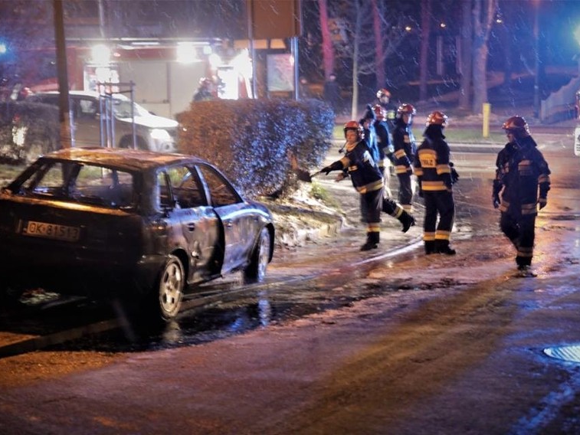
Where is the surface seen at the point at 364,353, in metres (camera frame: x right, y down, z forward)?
(0.55, 1.01, 7.03)

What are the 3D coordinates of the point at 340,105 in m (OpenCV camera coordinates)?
(2.51, -5.57, 47.08)

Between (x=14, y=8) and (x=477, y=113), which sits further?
(x=477, y=113)

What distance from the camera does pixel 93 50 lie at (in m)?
27.3

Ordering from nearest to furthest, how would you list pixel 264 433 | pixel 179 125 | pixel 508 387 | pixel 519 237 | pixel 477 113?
pixel 264 433 → pixel 508 387 → pixel 519 237 → pixel 179 125 → pixel 477 113

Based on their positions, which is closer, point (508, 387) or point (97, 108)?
point (508, 387)

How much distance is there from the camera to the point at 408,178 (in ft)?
48.1

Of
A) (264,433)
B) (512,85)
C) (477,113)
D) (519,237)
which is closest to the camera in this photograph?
(264,433)

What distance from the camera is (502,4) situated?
164 ft

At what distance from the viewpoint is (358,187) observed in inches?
495

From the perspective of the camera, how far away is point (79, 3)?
28644 millimetres

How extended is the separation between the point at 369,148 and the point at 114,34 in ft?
52.9

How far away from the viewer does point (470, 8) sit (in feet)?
134

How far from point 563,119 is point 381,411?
36.6 metres

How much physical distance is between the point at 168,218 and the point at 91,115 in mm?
12973

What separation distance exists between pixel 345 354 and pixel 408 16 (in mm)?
43550

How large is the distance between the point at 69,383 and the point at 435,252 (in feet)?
22.5

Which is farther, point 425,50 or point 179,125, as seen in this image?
point 425,50

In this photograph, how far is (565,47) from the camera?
52199 mm

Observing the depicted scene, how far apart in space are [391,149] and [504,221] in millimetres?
4111

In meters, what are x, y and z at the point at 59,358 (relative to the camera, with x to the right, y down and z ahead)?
(-1.65, 1.01, 6.78)

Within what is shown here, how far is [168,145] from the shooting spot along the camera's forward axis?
781 inches

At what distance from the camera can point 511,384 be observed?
6252mm
